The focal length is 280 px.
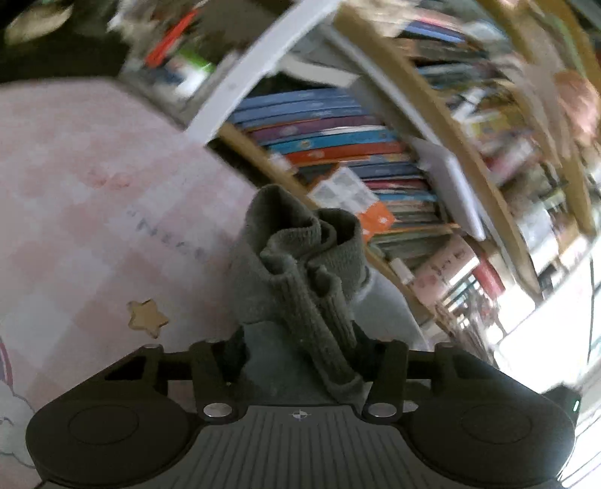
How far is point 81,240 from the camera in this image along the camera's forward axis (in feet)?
0.437

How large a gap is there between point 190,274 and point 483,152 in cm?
61.1

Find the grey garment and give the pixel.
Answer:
[301, 263]

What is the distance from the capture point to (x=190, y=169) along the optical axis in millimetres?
305

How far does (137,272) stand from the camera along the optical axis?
0.156 metres

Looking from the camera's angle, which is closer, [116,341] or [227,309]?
[116,341]

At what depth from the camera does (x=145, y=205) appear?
0.669ft

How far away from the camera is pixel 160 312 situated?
15.0cm

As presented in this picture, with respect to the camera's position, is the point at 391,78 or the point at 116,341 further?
the point at 391,78

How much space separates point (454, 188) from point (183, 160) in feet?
1.432

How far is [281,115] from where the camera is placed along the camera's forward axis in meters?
0.451

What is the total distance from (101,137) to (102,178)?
2.86 inches

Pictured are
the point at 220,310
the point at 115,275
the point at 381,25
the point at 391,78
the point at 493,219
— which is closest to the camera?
the point at 115,275

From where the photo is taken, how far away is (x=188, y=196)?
0.265 metres

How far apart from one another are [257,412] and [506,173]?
65.5cm

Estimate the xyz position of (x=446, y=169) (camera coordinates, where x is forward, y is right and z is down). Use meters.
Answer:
(0.412, 0.246, -0.153)

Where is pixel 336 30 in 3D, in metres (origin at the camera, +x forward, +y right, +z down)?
(0.401, 0.068, -0.438)

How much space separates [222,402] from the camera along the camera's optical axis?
62 mm
